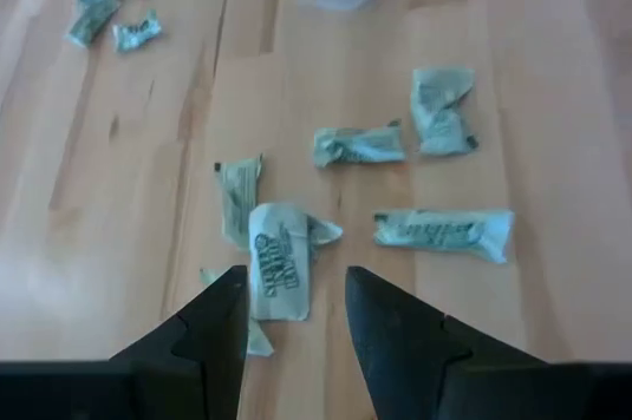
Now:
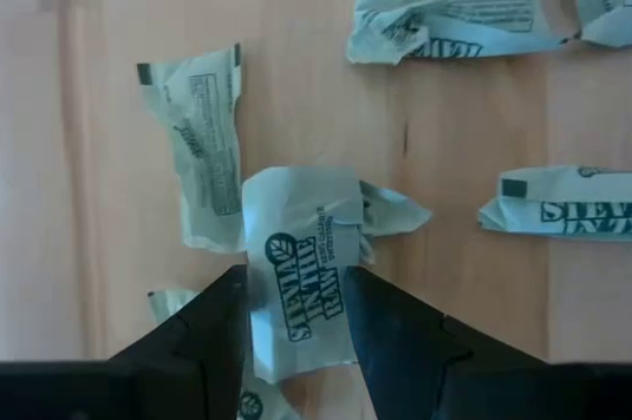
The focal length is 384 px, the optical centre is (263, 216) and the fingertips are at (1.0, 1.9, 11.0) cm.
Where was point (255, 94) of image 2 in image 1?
[268, 179]
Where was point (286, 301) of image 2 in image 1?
[263, 271]
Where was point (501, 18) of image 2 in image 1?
[378, 144]
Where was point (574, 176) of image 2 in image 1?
[414, 213]
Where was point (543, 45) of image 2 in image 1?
[401, 155]
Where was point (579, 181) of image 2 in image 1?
[416, 215]
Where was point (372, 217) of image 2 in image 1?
[316, 235]
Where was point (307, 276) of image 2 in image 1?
[274, 260]
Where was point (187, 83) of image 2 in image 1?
[236, 171]
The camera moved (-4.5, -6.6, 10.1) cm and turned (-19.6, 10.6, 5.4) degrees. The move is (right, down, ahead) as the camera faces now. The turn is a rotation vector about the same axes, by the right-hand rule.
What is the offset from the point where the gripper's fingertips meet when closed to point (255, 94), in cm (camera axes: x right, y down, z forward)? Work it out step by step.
Match in image 1: (268, 179)
Lens distortion: small
Without the rotation = (268, 179) rotated by (19.6, -10.6, -5.4) degrees = (182, 37)
Shift in x = 182 - 255 = -73 px
Pixels from centre = 182 - 263 = -81 px
Depth = (focal length × move right - pixels from centre × move ahead) / shift = (384 × (-4.5) - (-81) × 10.1) / (-73) = (-1728 - (-818.1)) / (-73) = -909.9 / (-73) = 12.5 cm
Right of the camera = (x - centre x) × depth / focal length = (255 - 263) × 12.5 / 384 = -0.3 cm
Down from the camera = (y - centre y) × depth / focal length = (94 - 216) × 12.5 / 384 = -4.0 cm
Offset = (right, down, depth) - fingertips = (-0.3, -4.0, 12.5) - (1.0, 1.9, 11.0) = (-1.3, -5.9, 1.5) cm
Is that point where the fingertips would close? no
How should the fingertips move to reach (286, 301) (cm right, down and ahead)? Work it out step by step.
Match in image 1: (263, 271)
Lens distortion: small
Without the rotation = (263, 271) rotated by (19.6, -10.6, -5.4) degrees = (189, 141)
Shift in y = 141 - 301 = -160 px
Pixels from centre = 141 - 216 = -75 px
Depth = (focal length × move down - pixels from centre × move ahead) / shift = (384 × (-6.6) - (-75) × 10.1) / (-160) = (-2534.4 - (-757.5)) / (-160) = -1776.9 / (-160) = 11.1 cm
Right of the camera = (x - centre x) × depth / focal length = (286 - 263) × 11.1 / 384 = 0.7 cm
Down from the camera = (y - centre y) × depth / focal length = (301 - 216) × 11.1 / 384 = 2.5 cm
Offset = (right, down, depth) - fingertips = (0.7, 2.5, 11.1) - (1.0, 1.9, 11.0) = (-0.3, 0.6, 0.1) cm
Is that point where the fingertips would close? yes
